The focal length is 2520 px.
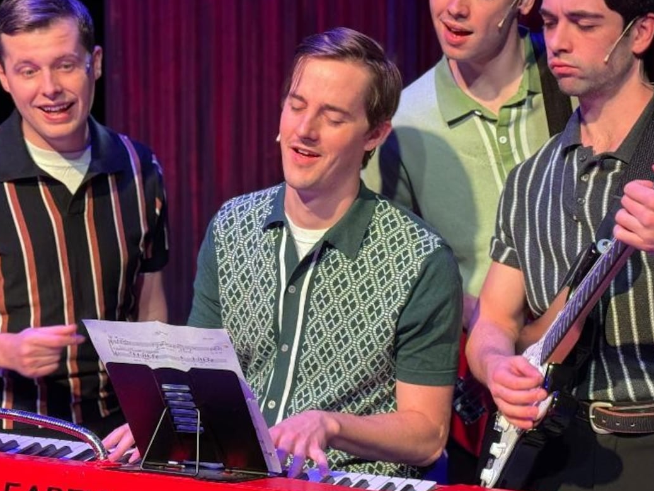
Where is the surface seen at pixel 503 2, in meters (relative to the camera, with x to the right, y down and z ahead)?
(0.47, -0.64, 6.64)

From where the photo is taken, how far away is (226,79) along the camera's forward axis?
9.96 m

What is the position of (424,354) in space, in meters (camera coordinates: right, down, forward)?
(0.21, 0.23, 5.37)

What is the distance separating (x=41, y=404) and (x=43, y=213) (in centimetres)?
47

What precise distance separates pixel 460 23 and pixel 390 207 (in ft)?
3.43

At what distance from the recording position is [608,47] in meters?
5.14

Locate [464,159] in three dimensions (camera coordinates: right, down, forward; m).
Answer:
(0.37, -0.23, 6.74)

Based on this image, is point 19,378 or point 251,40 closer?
point 19,378

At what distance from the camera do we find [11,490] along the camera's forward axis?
439 centimetres

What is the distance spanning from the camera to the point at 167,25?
32.4 ft

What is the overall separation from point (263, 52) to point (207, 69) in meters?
0.24

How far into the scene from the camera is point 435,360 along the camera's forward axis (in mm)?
5364

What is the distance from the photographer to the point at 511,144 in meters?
6.69

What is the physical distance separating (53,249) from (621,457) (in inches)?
73.9

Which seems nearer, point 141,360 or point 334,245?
point 141,360

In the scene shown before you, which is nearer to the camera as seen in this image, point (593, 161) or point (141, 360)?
point (141, 360)

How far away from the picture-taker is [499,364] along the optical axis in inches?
196

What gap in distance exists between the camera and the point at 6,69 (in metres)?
6.29

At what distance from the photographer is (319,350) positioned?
17.8 feet

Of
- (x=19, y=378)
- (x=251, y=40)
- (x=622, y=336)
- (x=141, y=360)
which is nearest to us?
(x=141, y=360)

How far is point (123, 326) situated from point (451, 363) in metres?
1.36

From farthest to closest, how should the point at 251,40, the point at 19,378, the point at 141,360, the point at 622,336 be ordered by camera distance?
1. the point at 251,40
2. the point at 19,378
3. the point at 622,336
4. the point at 141,360

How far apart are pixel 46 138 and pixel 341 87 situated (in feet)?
3.16
